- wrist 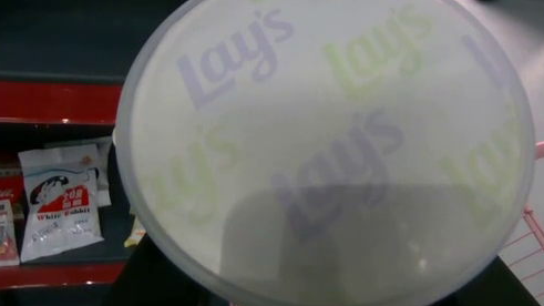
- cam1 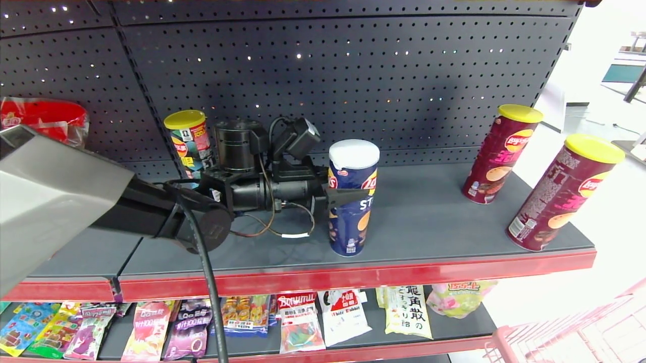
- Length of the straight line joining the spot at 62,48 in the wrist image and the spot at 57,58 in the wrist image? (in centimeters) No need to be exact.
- 2 centimeters
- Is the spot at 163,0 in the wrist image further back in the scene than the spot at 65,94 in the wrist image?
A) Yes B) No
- A
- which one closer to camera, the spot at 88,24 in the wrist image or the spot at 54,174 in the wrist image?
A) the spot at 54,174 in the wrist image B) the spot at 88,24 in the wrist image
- B
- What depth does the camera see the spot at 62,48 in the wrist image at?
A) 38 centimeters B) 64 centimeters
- A
